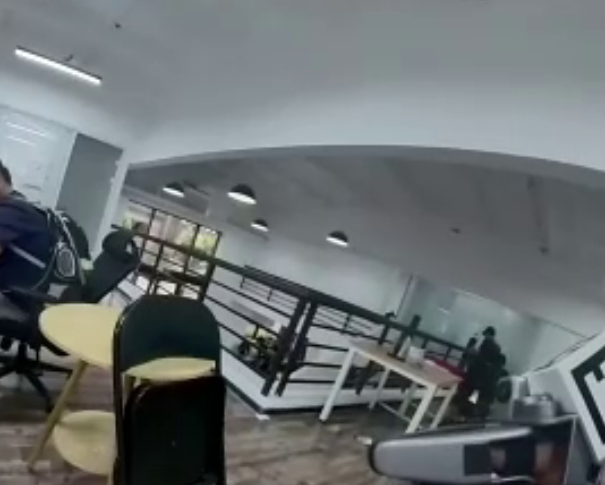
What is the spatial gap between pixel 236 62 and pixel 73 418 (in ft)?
14.12

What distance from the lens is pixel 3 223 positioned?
111.5 cm

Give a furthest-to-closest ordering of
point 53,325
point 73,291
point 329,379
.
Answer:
point 329,379 → point 73,291 → point 53,325

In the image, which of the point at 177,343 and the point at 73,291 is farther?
the point at 73,291

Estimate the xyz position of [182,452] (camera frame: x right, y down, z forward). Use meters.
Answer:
(-0.344, 0.631, 0.854)

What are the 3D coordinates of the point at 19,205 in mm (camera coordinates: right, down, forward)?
(-1260, -248, 1255)

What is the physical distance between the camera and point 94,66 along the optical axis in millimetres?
4511

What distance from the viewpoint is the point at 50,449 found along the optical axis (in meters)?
1.02

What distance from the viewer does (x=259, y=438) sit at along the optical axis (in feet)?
6.43

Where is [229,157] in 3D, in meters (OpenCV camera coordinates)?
(-0.791, -0.990, 3.931)

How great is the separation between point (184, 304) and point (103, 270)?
103.6cm

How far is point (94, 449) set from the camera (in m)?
0.86

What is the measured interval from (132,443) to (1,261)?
1.15 metres

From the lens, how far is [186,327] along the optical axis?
96.1 centimetres

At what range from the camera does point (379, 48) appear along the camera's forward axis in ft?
9.29

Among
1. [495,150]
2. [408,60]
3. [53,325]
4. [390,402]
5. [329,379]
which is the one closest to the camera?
[53,325]

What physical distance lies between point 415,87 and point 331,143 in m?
0.75

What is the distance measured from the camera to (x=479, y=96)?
7.229 feet

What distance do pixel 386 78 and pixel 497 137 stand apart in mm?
1027

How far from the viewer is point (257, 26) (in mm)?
3833

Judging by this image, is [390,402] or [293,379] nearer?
[293,379]

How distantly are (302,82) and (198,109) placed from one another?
1852mm

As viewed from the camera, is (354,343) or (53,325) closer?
(53,325)
